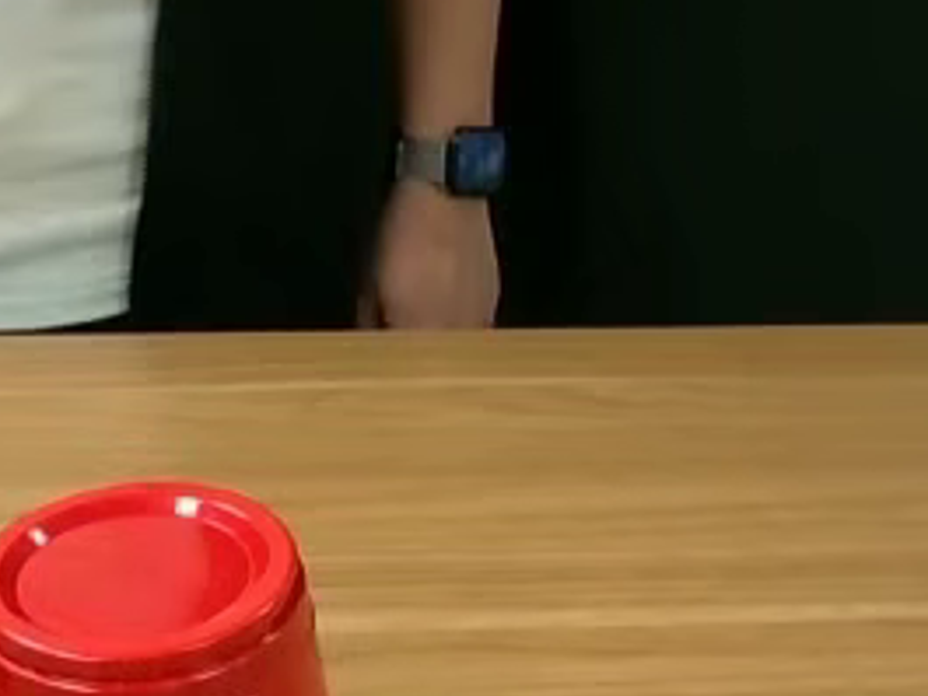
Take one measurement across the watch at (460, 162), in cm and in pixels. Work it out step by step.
Actual size ≈ 5.5 cm
Endpoints: (397, 162), (506, 162)
Size in pixels = 506 - 397 = 109 px
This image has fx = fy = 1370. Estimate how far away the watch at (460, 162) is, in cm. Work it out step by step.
Distance = focal length × actual size / size in pixels = 1370 × 5.5 / 109 = 69.1 cm
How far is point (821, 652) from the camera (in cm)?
41.6
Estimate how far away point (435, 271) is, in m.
0.69
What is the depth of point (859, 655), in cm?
41.4
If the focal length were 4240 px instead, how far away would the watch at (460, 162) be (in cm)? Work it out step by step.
Distance = focal length × actual size / size in pixels = 4240 × 5.5 / 109 = 213.9 cm
